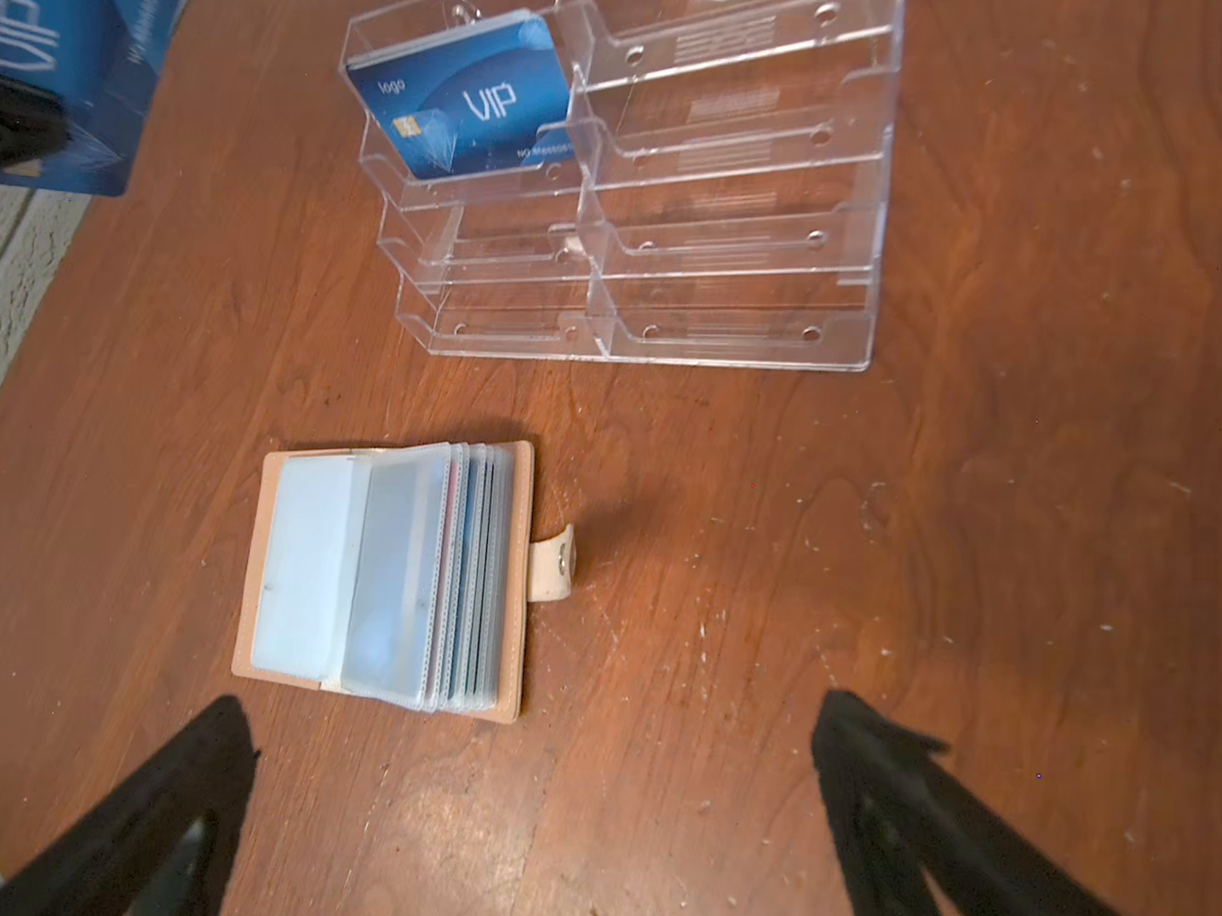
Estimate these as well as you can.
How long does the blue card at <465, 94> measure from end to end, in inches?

3.1 inches

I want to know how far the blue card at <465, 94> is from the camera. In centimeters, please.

22.2 centimeters

